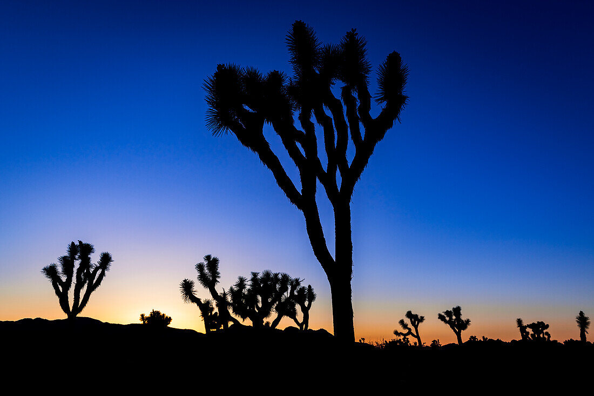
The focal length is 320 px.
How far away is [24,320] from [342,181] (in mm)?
16505

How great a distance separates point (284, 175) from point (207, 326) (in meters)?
14.1

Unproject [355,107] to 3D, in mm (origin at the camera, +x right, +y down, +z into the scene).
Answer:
(1568, -2414, 8656)

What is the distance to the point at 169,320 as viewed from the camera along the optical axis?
27.8 metres

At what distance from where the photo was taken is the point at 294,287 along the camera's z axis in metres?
19.9

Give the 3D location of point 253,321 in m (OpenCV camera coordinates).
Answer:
(-2.41, 6.86, 17.94)

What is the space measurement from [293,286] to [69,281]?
12.2 m

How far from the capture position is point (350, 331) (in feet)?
21.9

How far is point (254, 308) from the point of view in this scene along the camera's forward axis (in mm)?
18312

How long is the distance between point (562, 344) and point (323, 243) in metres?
5.89

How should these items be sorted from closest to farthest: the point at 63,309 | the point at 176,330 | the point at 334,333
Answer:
1. the point at 334,333
2. the point at 176,330
3. the point at 63,309

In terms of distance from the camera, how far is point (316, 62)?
881 centimetres

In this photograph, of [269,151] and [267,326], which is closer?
[269,151]

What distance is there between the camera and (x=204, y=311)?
728 inches

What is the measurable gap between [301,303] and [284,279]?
2.56m

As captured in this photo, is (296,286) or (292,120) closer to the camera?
(292,120)

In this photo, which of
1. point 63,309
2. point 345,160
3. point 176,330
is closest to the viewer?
point 345,160

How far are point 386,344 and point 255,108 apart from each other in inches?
295

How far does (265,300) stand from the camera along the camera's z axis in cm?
1833

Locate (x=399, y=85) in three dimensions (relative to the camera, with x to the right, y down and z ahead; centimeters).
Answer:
(277, -302, 870)

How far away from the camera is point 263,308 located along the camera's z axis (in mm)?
18234

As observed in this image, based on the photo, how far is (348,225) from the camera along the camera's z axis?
7418 millimetres
